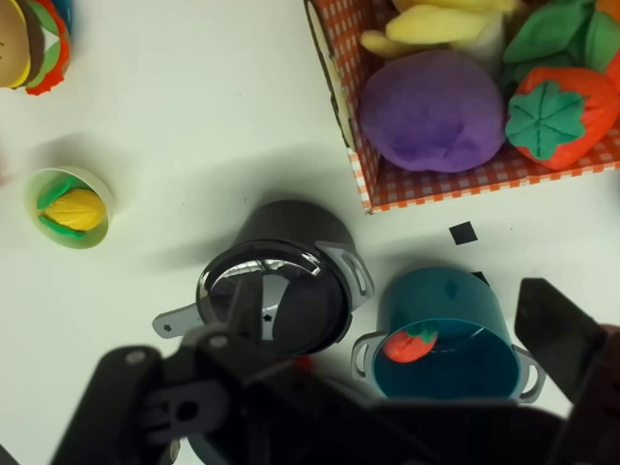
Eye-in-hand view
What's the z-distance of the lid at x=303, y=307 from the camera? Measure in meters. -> 0.356 meters
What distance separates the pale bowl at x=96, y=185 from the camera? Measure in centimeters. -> 40.3 centimeters
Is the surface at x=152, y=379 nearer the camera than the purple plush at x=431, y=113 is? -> Yes
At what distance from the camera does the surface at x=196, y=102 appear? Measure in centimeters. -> 38.2 centimeters
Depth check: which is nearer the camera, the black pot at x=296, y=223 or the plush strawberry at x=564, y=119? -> The plush strawberry
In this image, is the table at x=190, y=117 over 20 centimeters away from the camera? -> Yes
